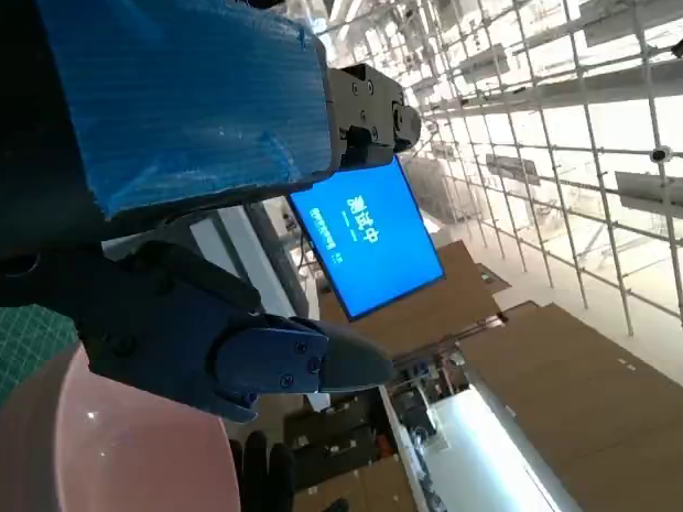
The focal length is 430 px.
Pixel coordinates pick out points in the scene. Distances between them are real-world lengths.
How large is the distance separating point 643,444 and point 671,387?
0.443 m

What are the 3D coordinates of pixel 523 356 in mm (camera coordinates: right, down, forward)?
(1215, 668, 2872)

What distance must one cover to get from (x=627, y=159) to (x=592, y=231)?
0.870m

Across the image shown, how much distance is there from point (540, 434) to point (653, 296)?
163.8cm

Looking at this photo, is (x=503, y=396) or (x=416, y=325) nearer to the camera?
(x=503, y=396)

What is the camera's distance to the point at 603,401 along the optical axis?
7.594 feet

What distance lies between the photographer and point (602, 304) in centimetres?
366.2

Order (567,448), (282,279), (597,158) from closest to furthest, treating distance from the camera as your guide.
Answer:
(282,279) → (567,448) → (597,158)

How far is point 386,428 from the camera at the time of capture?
2.972 m

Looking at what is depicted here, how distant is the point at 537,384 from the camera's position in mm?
2601

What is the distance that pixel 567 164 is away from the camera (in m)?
3.516

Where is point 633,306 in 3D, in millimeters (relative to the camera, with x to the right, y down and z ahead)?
(2280, 395, 3348)

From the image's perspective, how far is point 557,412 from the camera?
2357 millimetres

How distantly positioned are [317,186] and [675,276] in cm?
279.4

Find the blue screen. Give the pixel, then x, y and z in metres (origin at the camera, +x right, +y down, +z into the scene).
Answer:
[369, 237], at (0.087, -0.058, 1.344)

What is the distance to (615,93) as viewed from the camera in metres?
2.646

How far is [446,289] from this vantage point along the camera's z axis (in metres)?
4.016

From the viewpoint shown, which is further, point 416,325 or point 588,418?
point 416,325
